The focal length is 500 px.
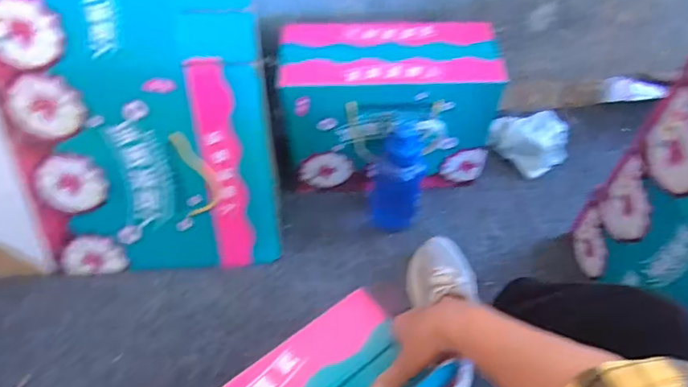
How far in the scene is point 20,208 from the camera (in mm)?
844

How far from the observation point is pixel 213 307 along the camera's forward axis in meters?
0.810

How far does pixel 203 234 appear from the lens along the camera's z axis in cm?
85.5

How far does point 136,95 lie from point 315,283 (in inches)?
15.37

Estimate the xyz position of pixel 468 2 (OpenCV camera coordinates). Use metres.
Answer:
(0.226, -0.343, 0.896)

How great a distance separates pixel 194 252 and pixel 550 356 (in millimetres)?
664

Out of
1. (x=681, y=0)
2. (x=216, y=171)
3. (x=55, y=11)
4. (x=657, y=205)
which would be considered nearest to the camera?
(x=657, y=205)

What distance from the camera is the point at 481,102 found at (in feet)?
2.588

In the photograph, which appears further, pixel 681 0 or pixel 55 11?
pixel 681 0

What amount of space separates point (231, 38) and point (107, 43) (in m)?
0.160

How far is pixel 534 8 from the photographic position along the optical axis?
3.009 ft

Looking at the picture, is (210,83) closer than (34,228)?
Yes

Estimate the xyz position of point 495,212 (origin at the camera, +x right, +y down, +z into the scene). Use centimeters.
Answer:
(29.6, 3.8, 95.3)

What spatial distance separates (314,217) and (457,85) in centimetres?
36.3

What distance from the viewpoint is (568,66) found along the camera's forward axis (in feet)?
3.336

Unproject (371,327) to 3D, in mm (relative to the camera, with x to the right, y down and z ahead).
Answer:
(29, 137, 509)

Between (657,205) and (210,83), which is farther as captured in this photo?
(210,83)

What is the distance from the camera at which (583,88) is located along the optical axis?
115.2 centimetres

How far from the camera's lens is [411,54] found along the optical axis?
2.611 ft

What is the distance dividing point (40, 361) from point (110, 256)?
176mm

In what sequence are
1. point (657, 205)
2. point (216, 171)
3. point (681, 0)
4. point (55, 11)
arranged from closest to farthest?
point (657, 205)
point (55, 11)
point (216, 171)
point (681, 0)

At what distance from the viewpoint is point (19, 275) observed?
2.753 feet

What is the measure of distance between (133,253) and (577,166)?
0.833 m
